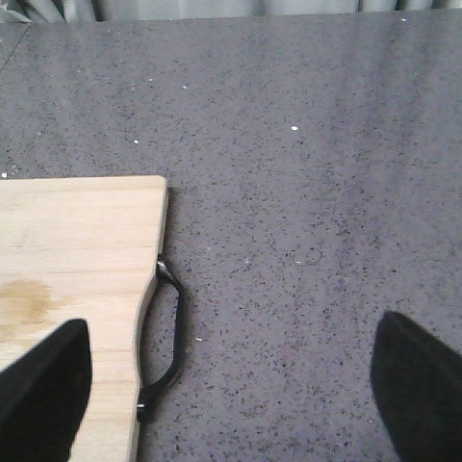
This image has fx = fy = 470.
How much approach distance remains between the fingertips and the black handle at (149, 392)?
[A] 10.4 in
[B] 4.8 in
B
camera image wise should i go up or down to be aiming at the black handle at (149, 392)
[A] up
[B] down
B
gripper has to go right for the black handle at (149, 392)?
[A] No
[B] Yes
A
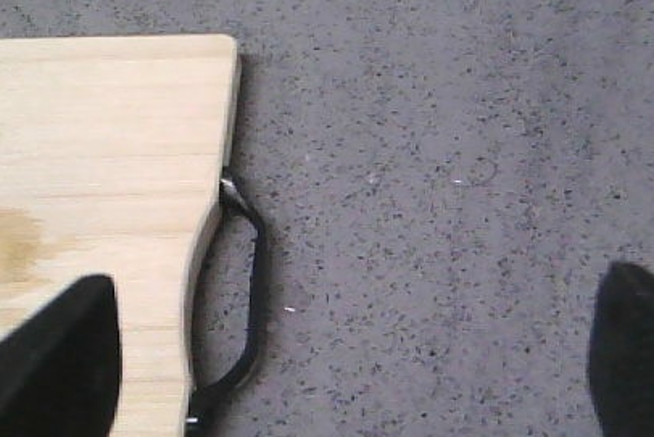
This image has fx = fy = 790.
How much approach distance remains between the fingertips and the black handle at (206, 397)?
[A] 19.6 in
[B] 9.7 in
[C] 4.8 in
C
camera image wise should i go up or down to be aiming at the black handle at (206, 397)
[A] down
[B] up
A
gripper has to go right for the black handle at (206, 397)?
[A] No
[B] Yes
A
